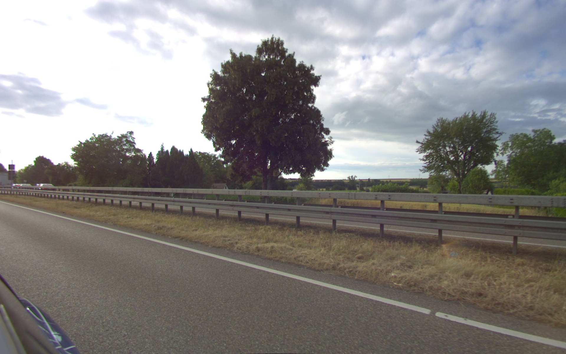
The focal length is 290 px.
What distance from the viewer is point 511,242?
6.95 m

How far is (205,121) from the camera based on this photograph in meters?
25.4

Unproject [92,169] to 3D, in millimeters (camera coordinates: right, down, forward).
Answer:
(-34303, -1127, 54081)

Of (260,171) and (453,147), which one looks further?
(453,147)

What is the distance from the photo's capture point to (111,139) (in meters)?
49.6

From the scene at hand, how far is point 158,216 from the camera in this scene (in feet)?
41.8

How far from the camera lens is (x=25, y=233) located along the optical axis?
343 inches

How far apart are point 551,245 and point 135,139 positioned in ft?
184

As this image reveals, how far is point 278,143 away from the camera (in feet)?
70.6

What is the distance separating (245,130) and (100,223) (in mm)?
17430

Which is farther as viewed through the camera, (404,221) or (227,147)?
(227,147)

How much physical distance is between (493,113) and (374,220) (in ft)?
184

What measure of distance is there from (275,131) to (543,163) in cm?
5185

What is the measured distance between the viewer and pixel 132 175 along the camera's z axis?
151ft

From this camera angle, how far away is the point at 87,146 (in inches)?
2115

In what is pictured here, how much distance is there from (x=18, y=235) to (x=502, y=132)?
202ft

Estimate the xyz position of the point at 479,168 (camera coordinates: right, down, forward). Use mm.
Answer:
(28012, -1073, 41060)

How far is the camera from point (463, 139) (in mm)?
48643

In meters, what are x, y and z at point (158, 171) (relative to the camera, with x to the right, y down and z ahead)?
(-22.07, -0.82, 54.10)

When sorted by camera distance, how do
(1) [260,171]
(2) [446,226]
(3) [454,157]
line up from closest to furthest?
(2) [446,226] → (1) [260,171] → (3) [454,157]

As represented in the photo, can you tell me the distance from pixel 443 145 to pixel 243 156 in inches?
1521

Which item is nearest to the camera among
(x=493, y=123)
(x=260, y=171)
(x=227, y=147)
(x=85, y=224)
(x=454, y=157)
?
(x=85, y=224)

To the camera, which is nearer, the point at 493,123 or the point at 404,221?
the point at 404,221
